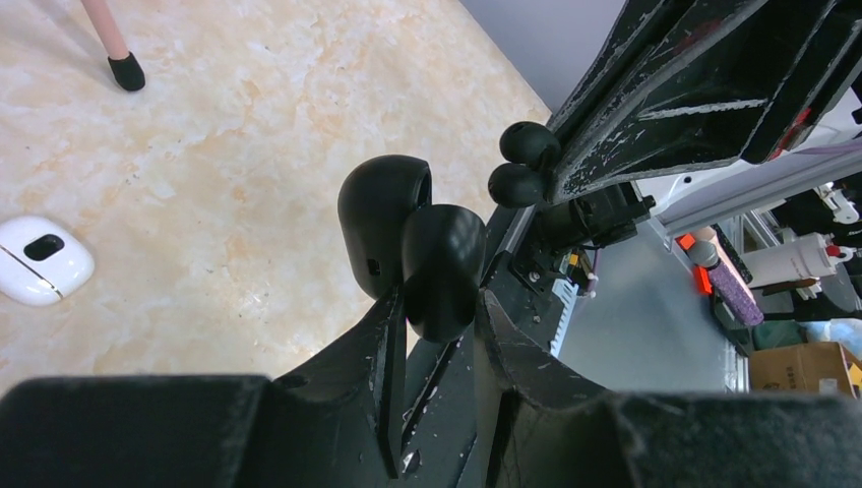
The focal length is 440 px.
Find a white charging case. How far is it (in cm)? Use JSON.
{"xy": [46, 261], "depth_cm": 25.9}
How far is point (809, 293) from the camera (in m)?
1.306
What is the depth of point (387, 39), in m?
0.560
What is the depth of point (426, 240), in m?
0.112
